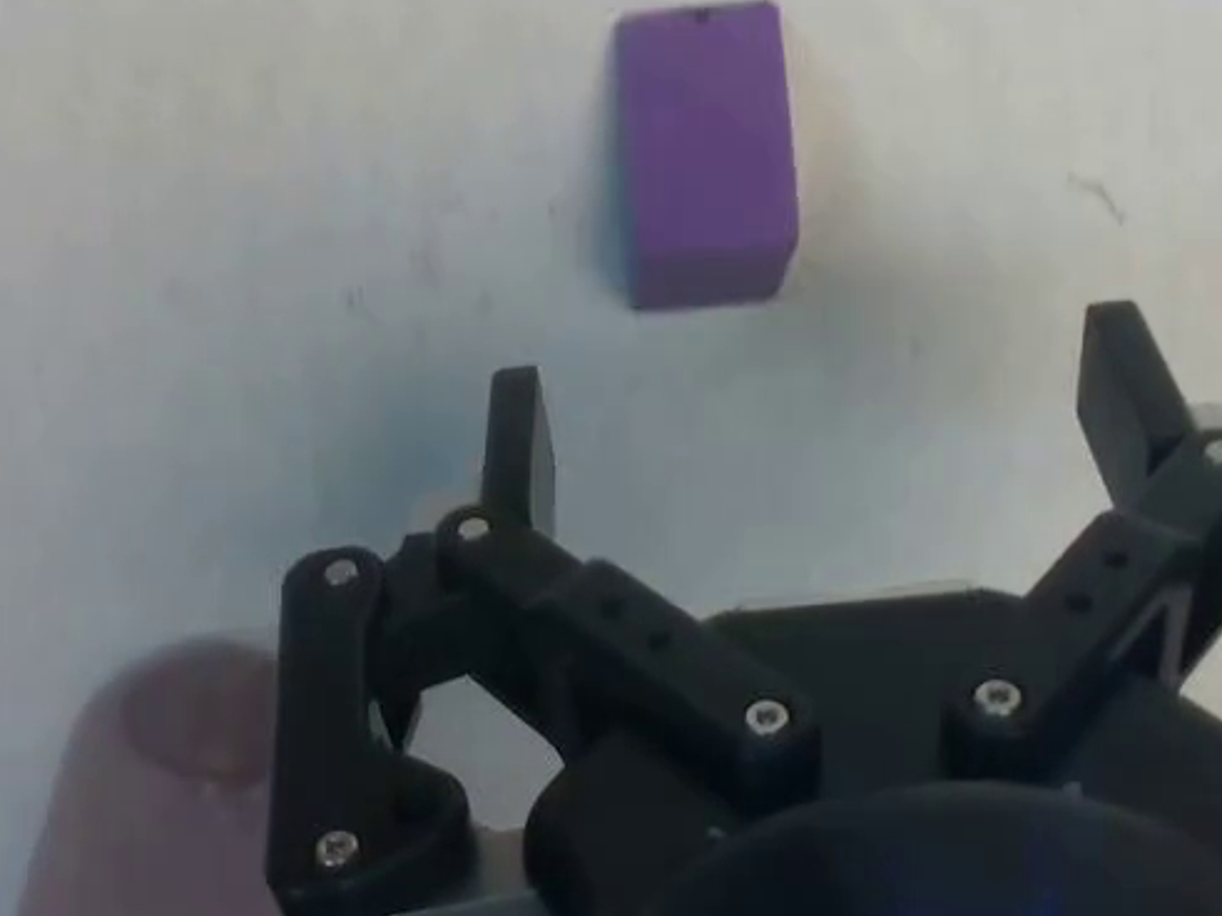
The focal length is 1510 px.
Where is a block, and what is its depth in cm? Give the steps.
Pixel: (703, 80)
Opposite edges: (623, 161), (792, 150)
Size in the image = sqrt((792 - 623)^2 + (161 - 150)^2) = 169 px
True size ≈ 2.9 cm
Depth = focal length * true size / size in the image = 1510 * 2.9 / 169 = 25.9 cm
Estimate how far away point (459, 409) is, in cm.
31.8
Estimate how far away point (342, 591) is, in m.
0.17
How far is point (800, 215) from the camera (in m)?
0.29
